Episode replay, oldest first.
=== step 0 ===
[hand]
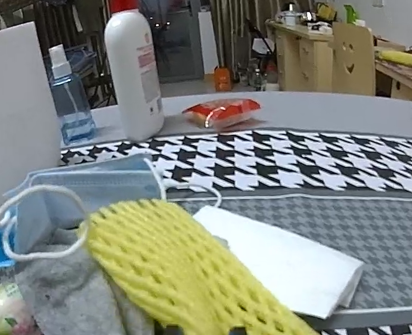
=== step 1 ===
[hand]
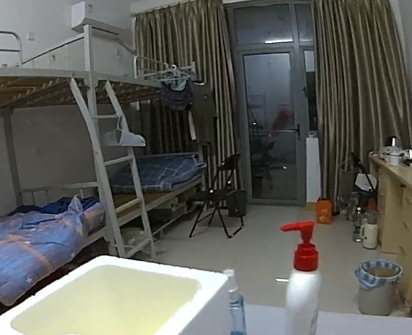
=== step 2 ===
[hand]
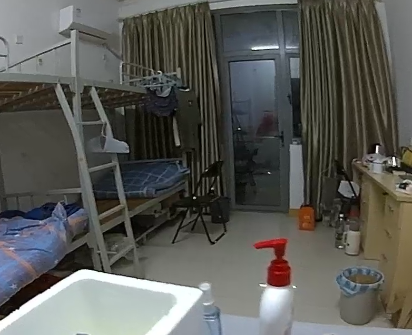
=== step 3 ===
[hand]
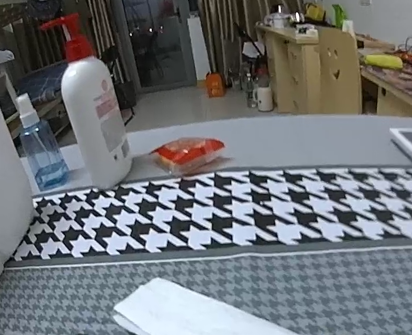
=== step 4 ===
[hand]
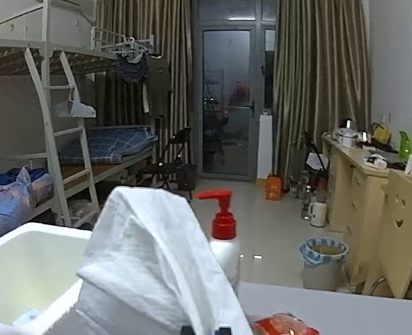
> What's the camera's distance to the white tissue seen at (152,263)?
Roughly 12 cm.
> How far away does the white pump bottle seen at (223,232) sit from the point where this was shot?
It's roughly 34 cm from the lens.
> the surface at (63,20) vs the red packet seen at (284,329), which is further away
The surface at (63,20), I'd say.
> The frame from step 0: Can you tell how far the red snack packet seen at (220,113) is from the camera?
The camera is 34 cm from the red snack packet seen at (220,113).
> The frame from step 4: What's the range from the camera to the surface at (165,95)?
The camera is 369 cm from the surface at (165,95).
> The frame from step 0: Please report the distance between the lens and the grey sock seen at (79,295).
I'd estimate 13 cm.
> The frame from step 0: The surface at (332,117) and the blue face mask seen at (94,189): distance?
That's roughly 29 cm.
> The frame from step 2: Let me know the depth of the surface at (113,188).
Looks like 327 cm.
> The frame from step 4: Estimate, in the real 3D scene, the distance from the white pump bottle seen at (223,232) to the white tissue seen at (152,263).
Around 23 cm, point to point.
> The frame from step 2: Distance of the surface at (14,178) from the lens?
Depth: 245 cm.
